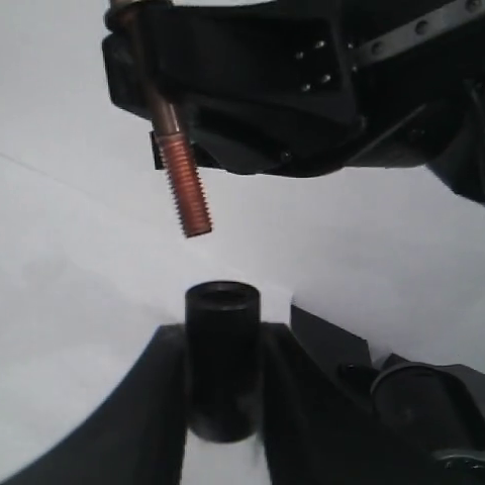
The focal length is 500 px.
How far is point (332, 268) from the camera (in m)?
0.63
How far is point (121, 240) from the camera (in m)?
0.65
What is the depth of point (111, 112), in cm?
61.5
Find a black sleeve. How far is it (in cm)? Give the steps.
Pixel: (222, 374)
Endpoints: (222, 281), (225, 442)
Size in the image = √((225 − 222)² + (442 − 281)²) = 161 px
Real size ≈ 3.5 cm
Distance from the camera = focal length × real size / size in the image = 500 × 3.5 / 161 = 10.9 cm
